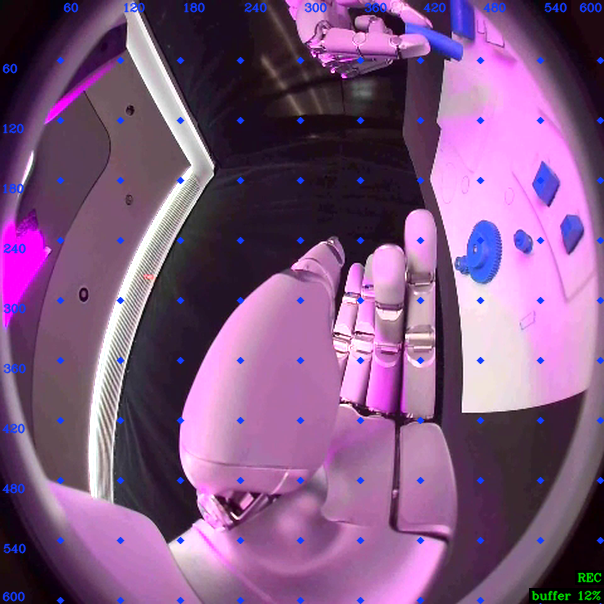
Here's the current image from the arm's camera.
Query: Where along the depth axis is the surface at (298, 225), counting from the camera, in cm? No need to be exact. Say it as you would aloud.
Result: Eighty-eight centimetres.
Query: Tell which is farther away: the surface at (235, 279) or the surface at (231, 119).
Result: The surface at (231, 119).
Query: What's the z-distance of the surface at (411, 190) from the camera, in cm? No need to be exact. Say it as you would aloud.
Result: Eighty centimetres.
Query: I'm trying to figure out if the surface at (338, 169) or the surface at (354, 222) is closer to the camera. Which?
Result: The surface at (354, 222).
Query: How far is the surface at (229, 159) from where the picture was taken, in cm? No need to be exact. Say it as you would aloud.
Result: One hundred forty-seven centimetres.
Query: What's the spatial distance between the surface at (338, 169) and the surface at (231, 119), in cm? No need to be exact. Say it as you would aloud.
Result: One hundred fourteen centimetres.
